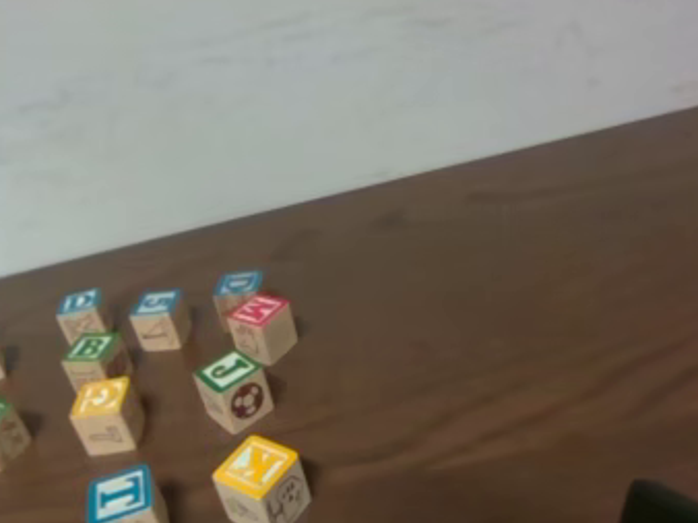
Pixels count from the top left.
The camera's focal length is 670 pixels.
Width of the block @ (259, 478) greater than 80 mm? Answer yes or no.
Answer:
no
